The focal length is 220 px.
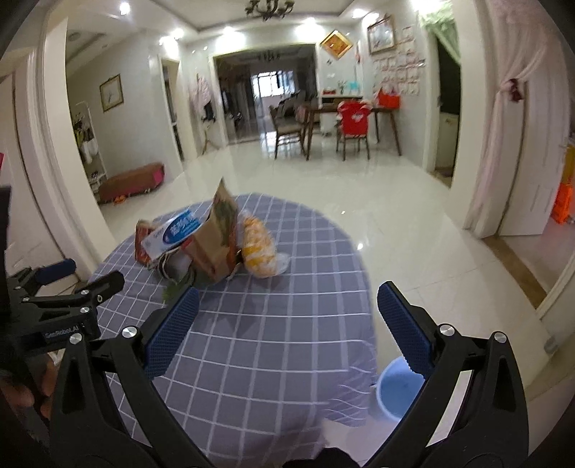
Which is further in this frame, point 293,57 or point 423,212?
point 293,57

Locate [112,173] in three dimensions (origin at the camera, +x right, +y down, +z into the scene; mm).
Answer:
(-2806, -771, 2662)

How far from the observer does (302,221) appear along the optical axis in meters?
0.439

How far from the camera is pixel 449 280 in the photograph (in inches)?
39.93

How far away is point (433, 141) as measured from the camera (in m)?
2.141

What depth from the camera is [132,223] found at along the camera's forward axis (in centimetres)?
201.8

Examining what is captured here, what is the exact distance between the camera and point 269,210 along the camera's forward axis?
19.21 inches

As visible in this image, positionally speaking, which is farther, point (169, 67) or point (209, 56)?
point (209, 56)

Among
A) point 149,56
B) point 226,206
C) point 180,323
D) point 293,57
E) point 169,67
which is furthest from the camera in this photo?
point 293,57

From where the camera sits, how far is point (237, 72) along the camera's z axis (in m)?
4.152

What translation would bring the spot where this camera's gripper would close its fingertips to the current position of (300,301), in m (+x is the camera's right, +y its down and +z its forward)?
(0.015, 0.068, 0.148)

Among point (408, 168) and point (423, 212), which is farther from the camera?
point (408, 168)

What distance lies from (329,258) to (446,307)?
101.1cm

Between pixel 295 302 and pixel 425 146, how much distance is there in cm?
276.2

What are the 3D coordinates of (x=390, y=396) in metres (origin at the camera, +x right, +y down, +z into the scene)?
(0.372, 0.635, 0.550)

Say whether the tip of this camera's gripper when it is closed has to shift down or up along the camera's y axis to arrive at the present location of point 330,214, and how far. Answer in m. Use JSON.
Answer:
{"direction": "up", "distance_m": 0.095}

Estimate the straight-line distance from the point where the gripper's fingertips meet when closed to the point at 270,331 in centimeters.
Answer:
15.0

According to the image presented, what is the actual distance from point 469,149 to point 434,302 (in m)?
1.119

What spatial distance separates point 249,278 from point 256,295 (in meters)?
0.036

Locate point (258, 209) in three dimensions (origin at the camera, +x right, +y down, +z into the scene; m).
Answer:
(-0.066, -0.027, 0.497)

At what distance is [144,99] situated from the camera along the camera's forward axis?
2.277 m

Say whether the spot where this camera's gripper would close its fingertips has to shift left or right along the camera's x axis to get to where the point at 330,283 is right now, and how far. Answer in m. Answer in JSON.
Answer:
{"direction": "right", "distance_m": 0.059}

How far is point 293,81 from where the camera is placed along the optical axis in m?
4.376

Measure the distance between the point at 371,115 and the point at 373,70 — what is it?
2.736 ft

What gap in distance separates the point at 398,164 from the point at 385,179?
594 mm

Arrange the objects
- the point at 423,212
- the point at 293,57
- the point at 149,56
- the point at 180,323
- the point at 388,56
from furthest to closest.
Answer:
the point at 293,57 → the point at 388,56 → the point at 149,56 → the point at 423,212 → the point at 180,323

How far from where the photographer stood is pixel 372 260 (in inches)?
49.79
